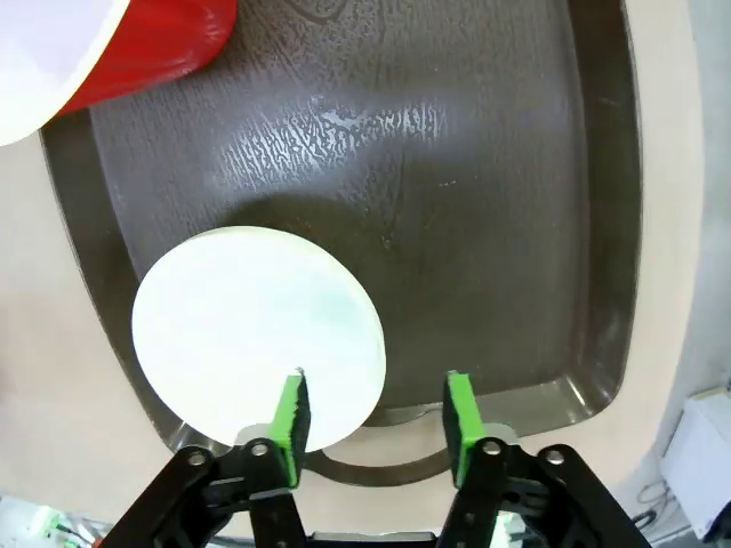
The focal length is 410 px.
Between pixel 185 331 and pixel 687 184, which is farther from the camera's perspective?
pixel 687 184

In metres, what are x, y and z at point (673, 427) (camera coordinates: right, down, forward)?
(1.409, 0.673, 1.483)

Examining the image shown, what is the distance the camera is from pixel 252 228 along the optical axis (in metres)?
0.15

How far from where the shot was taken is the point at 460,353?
0.23 metres

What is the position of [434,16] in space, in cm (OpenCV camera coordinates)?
(2.8, -11.9, 15.7)

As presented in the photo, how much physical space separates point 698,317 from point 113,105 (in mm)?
1777

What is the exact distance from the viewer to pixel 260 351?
0.541ft

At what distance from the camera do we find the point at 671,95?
16.6 centimetres

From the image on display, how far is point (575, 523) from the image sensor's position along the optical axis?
7.3 centimetres

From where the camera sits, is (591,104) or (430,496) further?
(430,496)

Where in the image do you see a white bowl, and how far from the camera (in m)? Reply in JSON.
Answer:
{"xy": [257, 337], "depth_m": 0.162}

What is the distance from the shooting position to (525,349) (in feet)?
0.75

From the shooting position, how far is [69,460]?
0.30m

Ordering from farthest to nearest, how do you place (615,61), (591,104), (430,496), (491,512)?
1. (430,496)
2. (591,104)
3. (615,61)
4. (491,512)

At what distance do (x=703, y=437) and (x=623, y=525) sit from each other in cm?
194.7

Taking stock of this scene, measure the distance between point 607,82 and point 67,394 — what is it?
40.9 centimetres

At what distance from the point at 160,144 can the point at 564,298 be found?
0.23m

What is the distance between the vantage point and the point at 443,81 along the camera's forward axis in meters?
0.17
